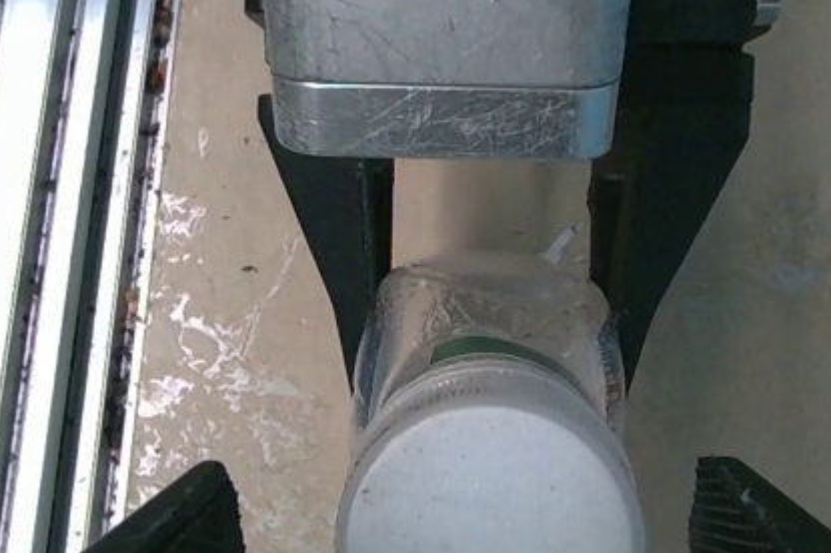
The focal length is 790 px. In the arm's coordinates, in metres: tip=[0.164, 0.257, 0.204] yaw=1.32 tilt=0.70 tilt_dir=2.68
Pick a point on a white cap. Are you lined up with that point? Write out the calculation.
White cap: pixel (491, 535)
Going straight down, the gripper lands at: (467, 499)
Gap right in the image ≈ 0.003 m
Gap up in the image ≈ -0.004 m
Image right, in the arm's axes = (cos(yaw), sin(yaw)) = (cos(1.32), sin(1.32)) = (0.248, 0.969)
Image up, in the arm's axes = (-sin(yaw), cos(yaw)) = (-0.969, 0.248)
Move = gap right × image right + gap up × image up = 0.003 × (0.248, 0.969) + (-0.004) × (-0.969, 0.248) = (0.005, 0.002) m
Goal = tip + move = (0.164, 0.257) + (0.005, 0.002) = (0.169, 0.259) m
Distance to move = √(0.005² + 0.002²) = 0.005 m
Lined up (within 0.02 m)? 0.005 < 0.02, so yes
